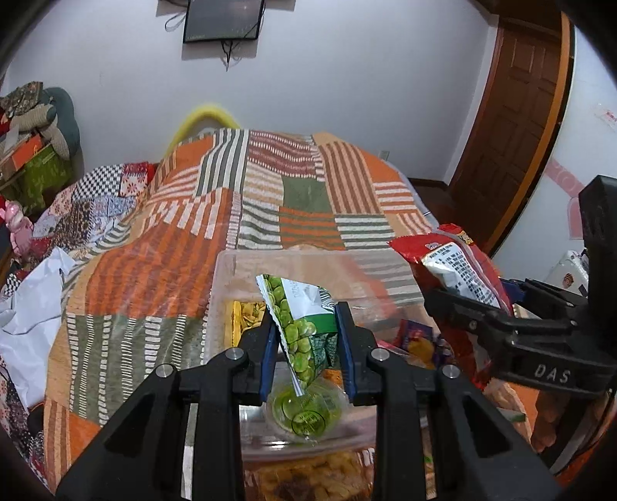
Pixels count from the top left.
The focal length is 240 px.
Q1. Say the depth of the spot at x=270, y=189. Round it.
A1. 46 cm

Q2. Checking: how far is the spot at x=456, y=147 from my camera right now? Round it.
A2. 180 cm

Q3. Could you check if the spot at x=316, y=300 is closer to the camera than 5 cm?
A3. No

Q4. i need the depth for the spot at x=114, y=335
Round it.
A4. 16 cm

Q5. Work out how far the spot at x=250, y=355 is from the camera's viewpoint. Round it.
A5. 8 cm

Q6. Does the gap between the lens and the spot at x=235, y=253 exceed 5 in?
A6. Yes

